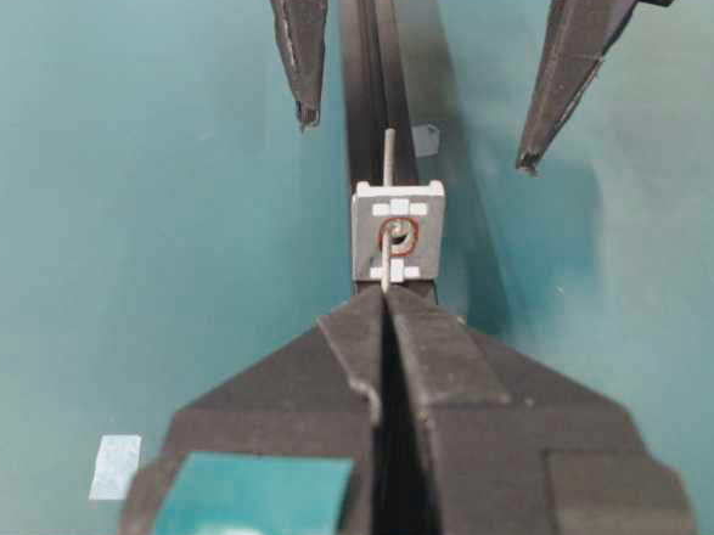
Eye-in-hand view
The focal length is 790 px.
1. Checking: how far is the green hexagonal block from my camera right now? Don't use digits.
no green hexagonal block visible
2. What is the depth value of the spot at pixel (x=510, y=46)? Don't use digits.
three hundred fifteen millimetres
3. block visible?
yes
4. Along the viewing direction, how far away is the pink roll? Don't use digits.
no pink roll in this image
